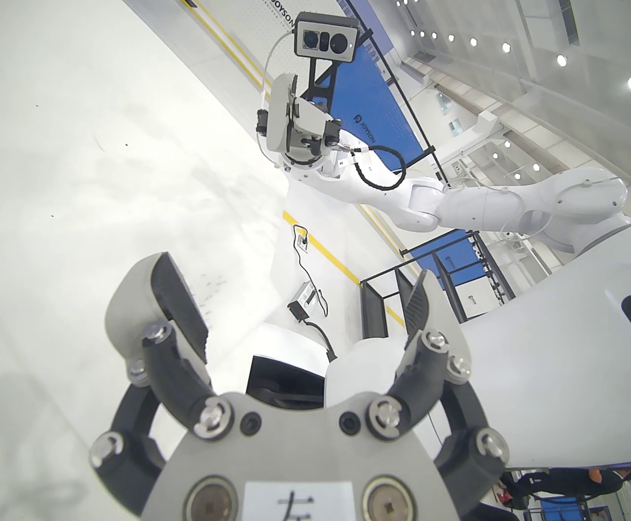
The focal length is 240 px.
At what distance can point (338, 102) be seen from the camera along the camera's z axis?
266.9 centimetres

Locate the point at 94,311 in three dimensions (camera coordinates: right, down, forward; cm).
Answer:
(-20.0, 4.8, 21.2)

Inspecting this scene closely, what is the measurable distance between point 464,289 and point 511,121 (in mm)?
3526

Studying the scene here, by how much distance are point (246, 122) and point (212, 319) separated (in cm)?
218.5

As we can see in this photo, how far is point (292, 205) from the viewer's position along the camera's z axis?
6.721ft

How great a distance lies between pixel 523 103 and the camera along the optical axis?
4.214 metres

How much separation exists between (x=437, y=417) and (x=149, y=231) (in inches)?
18.29

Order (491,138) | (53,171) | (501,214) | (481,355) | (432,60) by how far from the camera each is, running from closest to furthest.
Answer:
(53,171) → (481,355) → (501,214) → (491,138) → (432,60)

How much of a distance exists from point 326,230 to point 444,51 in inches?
273.26

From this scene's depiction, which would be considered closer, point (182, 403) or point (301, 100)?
point (182, 403)

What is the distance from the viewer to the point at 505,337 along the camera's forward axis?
32.1 cm

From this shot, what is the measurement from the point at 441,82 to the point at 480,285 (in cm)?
512.4

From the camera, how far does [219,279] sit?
0.339 metres

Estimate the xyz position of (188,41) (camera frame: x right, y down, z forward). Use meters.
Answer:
(-0.984, -1.817, 1.824)

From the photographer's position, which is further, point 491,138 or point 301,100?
point 491,138

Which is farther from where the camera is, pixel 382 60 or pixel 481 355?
pixel 382 60

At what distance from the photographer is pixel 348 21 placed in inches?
8.86

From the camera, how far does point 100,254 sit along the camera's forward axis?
0.234 metres

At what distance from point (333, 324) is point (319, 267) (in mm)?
474

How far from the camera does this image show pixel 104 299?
0.728 ft

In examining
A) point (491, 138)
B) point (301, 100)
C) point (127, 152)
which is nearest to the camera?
point (301, 100)

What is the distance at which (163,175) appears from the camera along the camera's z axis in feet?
1.100

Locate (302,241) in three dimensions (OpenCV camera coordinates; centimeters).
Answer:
(-3.2, -15.1, 194.4)
